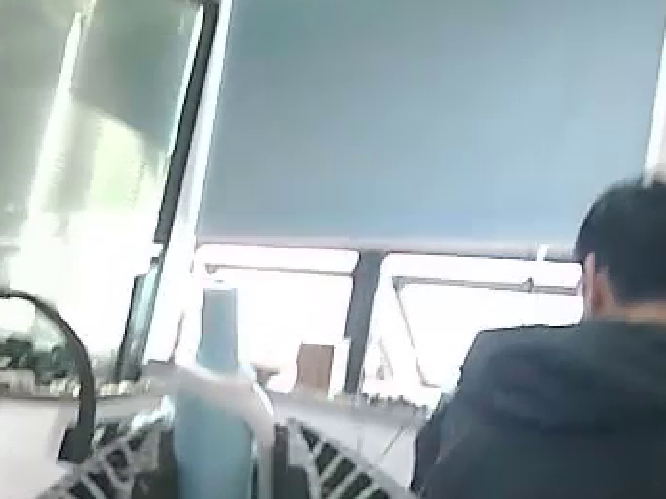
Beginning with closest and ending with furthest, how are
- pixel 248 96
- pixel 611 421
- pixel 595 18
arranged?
1. pixel 611 421
2. pixel 595 18
3. pixel 248 96

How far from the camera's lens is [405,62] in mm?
2783

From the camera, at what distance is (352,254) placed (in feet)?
9.278

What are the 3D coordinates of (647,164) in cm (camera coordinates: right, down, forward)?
(77.6, -20.9, 222.7)

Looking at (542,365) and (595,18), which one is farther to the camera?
(595,18)

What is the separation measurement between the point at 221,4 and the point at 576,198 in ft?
5.789

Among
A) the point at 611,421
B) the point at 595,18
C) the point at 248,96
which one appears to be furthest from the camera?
the point at 248,96

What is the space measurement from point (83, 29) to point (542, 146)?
1.748 m

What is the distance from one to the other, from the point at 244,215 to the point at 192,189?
0.335 metres

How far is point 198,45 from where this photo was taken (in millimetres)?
3493

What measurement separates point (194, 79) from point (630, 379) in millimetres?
2875

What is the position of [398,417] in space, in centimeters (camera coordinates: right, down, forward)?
(19.4, 50.0, 257.6)

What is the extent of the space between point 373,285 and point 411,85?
63.2 cm

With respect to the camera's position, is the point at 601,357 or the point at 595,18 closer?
the point at 601,357

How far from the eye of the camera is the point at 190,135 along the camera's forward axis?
11.217 feet

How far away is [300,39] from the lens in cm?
311.6

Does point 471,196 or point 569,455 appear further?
point 471,196

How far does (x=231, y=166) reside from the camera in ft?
10.502

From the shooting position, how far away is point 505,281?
247.4 centimetres

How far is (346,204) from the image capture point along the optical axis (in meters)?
2.799

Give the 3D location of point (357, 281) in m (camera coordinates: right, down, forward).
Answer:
(0.080, 0.103, 2.804)

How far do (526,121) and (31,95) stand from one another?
171.1 centimetres

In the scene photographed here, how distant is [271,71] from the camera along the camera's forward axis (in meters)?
3.176
